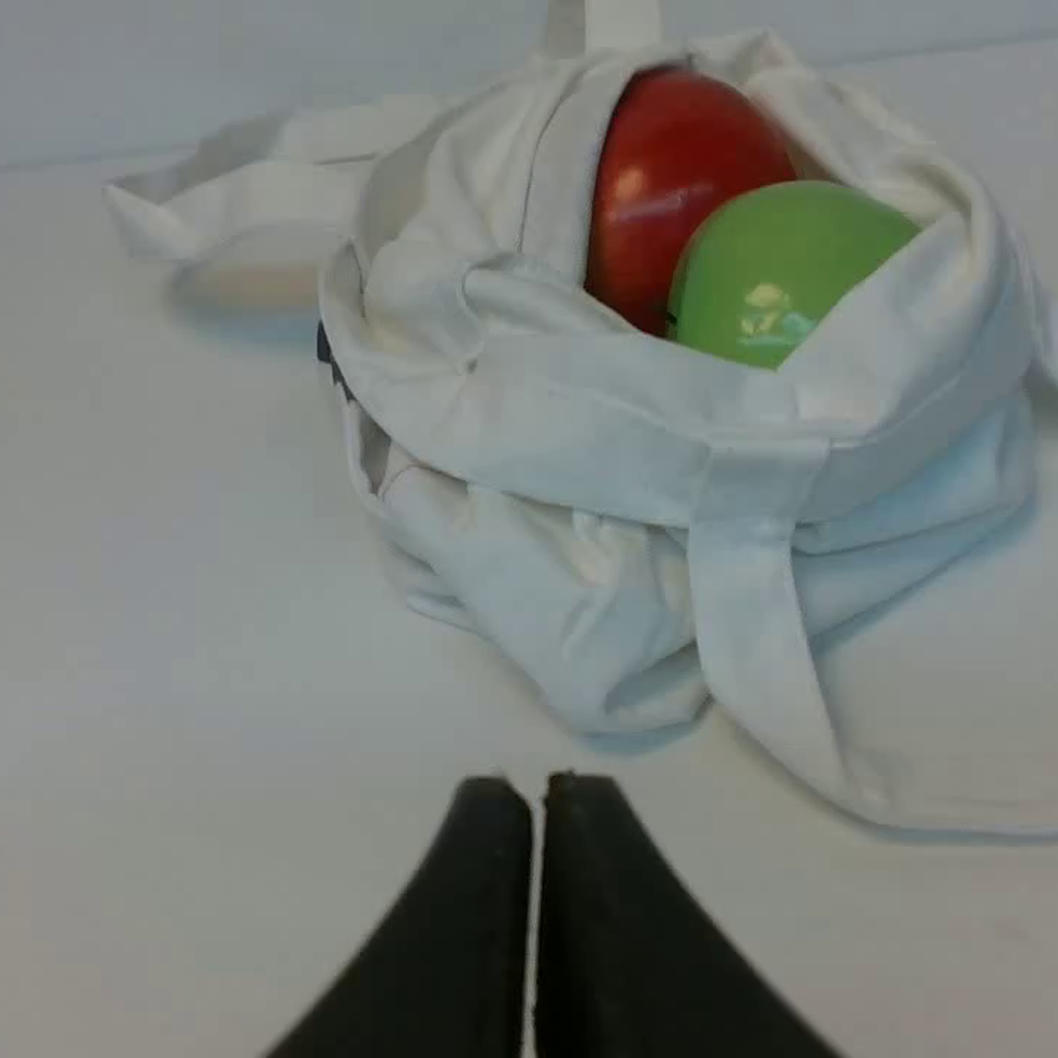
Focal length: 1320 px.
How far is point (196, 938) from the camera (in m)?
0.267
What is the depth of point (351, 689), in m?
0.313
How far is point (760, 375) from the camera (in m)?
0.280
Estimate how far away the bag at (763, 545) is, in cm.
29.7
